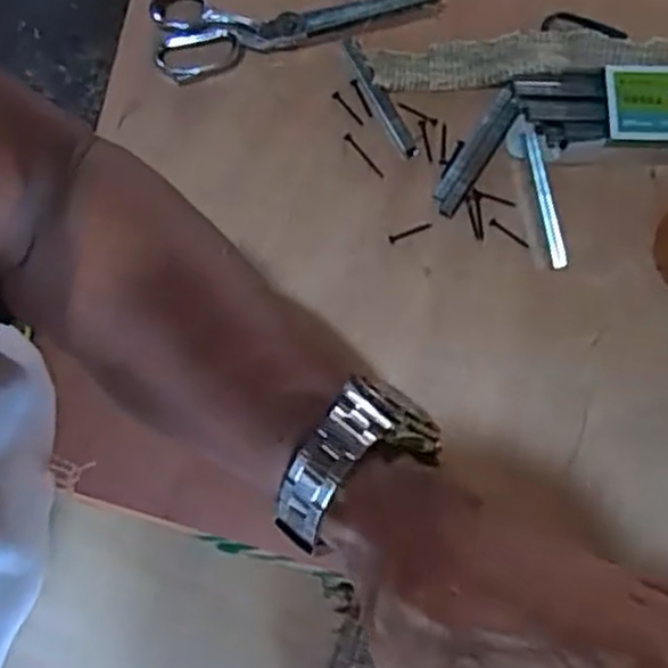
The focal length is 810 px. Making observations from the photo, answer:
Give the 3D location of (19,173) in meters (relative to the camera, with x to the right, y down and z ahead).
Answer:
(-0.124, -0.064, 0.310)

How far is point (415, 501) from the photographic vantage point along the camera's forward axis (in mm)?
296

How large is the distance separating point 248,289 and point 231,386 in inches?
1.92

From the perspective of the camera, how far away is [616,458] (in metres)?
0.646

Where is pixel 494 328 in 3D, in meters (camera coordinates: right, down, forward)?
(0.125, -0.010, 0.652)

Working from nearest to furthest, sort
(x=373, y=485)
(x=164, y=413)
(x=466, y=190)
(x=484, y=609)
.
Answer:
(x=484, y=609), (x=373, y=485), (x=164, y=413), (x=466, y=190)

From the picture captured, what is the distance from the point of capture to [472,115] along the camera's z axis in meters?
0.659

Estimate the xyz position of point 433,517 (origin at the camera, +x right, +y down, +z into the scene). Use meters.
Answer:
(0.033, 0.059, 0.294)

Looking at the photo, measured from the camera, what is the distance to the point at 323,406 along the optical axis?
313 millimetres

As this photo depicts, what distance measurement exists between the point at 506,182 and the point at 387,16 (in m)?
0.174

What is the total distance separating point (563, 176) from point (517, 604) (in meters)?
0.474

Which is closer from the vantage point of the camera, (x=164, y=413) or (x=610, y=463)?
(x=164, y=413)

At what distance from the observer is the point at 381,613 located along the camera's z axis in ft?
0.937

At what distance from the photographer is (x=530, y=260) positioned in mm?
650

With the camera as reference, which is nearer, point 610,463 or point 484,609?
point 484,609

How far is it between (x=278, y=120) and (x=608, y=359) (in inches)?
12.66

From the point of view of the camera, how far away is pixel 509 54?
64.9 cm

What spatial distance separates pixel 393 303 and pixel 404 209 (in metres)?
0.075

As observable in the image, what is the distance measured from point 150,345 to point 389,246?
34.3cm

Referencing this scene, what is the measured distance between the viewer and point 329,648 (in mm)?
360

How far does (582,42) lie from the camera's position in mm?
652

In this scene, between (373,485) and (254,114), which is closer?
(373,485)

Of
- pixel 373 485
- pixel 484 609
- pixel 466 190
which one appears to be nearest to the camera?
pixel 484 609
